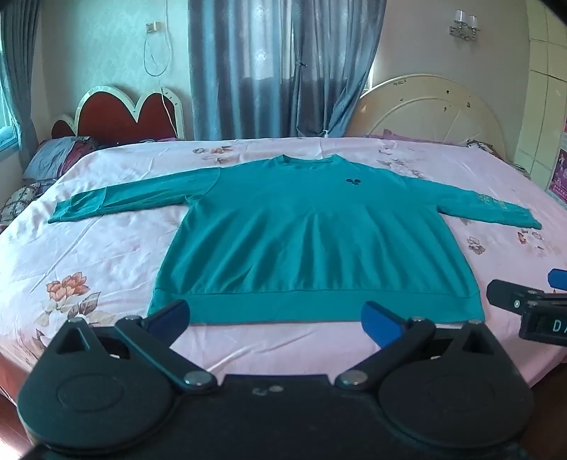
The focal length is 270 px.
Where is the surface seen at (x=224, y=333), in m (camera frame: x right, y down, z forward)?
(-0.064, 0.111, 0.297)

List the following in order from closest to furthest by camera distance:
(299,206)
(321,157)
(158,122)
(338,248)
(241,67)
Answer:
1. (338,248)
2. (299,206)
3. (321,157)
4. (241,67)
5. (158,122)

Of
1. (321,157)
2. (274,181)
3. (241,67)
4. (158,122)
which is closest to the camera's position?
(274,181)

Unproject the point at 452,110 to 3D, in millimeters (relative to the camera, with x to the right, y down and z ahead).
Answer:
(1480, -1110, 1681)

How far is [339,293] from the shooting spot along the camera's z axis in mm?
339

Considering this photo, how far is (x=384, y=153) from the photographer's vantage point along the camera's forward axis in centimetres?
79.7

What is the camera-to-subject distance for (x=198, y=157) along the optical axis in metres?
0.723

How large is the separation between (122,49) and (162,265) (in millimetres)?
2129

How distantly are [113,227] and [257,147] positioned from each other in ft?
1.658

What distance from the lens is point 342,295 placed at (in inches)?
13.23

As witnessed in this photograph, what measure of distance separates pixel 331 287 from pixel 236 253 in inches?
6.17

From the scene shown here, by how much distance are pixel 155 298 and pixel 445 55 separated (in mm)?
2462

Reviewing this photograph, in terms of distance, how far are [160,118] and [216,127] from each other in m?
0.474

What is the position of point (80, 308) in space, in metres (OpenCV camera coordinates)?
(-0.312, 0.107, 0.322)

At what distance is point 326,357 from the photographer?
0.267 metres

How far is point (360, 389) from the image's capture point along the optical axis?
56 mm

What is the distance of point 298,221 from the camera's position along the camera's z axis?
482 mm

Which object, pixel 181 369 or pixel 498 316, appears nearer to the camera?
pixel 181 369

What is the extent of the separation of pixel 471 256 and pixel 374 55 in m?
1.771

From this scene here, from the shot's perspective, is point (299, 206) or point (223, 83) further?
point (223, 83)

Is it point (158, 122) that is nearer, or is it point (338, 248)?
point (338, 248)

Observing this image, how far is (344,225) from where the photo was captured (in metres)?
0.466

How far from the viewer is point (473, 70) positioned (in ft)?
4.751
